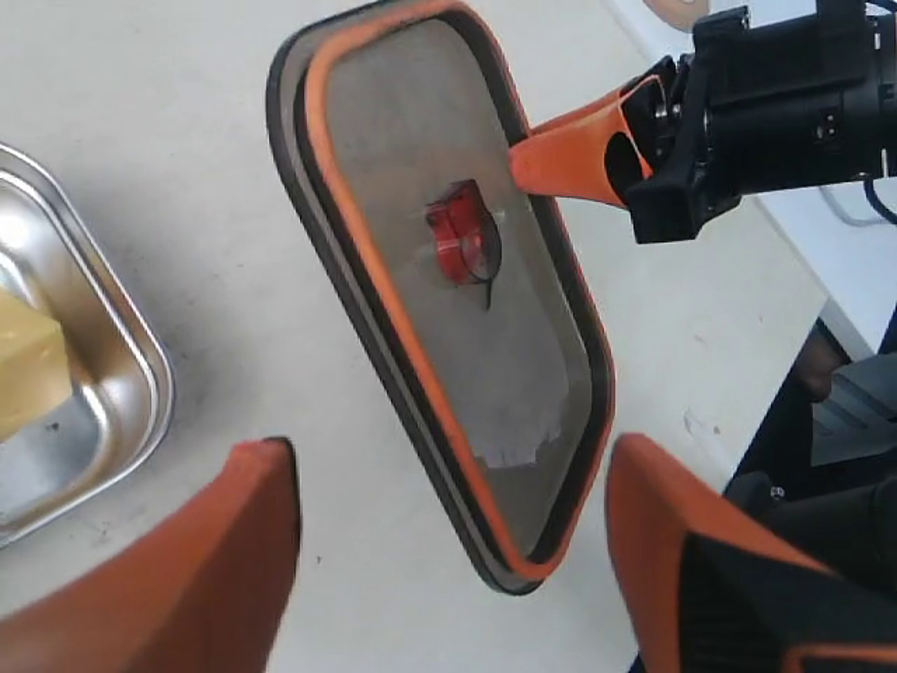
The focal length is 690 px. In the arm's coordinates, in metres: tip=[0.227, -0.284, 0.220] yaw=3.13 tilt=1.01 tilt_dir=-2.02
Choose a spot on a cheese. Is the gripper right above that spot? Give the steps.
Cheese: at (30, 368)
Spot straight below the gripper: (137, 610)
Error right in the image ≈ -0.063 m
Error up in the image ≈ 0.076 m
Image right, in the arm's axes = (cos(yaw), sin(yaw)) = (cos(3.13), sin(3.13)) = (-1.000, 0.012)
Image up, in the arm's axes = (-sin(yaw), cos(yaw)) = (-0.012, -1.000)
Move = error right * image right + error up * image up = -0.063 * (-1.000, 0.012) + 0.076 * (-0.012, -1.000) = (0.062, -0.077) m
Target = tip + move = (0.227, -0.284) + (0.062, -0.077) = (0.289, -0.361) m
Length of the move = sqrt(0.062^2 + (-0.077)^2) = 0.099 m
Lined up (within 0.02 m)? 0.099 >= 0.02, so no
